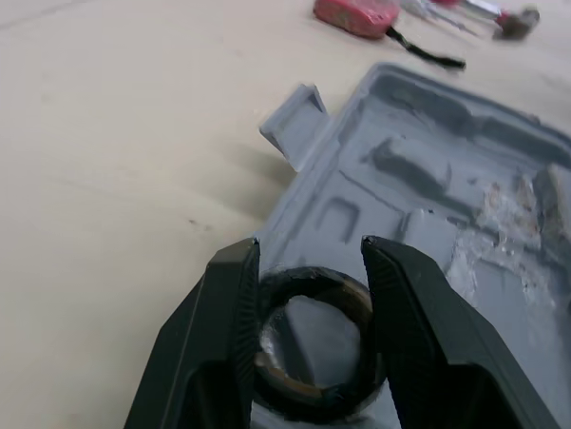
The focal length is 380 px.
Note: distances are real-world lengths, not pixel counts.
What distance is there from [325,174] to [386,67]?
9.5 centimetres

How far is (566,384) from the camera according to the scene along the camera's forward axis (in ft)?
0.409

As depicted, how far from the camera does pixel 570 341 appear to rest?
13.5cm

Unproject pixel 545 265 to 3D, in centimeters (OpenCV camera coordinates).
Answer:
(11.0, 2.2, 15.8)

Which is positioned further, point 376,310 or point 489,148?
point 489,148

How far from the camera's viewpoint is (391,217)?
15.5 centimetres

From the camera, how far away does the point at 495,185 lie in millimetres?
186

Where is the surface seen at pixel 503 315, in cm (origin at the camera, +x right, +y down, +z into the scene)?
(8.0, 3.7, 13.8)

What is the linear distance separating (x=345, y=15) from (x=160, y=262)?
0.247 m

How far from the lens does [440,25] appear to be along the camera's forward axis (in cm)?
33.9

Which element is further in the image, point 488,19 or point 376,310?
point 488,19

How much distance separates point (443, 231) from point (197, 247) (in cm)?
9.4

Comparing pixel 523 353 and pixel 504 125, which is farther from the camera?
pixel 504 125

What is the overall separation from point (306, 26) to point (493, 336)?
0.903 ft

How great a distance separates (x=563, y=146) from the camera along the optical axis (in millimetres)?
199

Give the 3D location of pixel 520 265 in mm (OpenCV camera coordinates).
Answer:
(98, 22, 157)

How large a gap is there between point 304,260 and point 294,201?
22 millimetres

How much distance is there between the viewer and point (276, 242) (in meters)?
0.124

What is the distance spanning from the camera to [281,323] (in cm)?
10.7

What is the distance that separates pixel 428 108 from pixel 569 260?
0.107 m

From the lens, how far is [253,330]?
7.7 centimetres

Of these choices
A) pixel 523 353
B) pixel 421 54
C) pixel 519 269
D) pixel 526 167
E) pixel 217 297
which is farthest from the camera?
pixel 421 54

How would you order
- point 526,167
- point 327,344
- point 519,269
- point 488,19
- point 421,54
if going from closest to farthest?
1. point 327,344
2. point 519,269
3. point 526,167
4. point 421,54
5. point 488,19
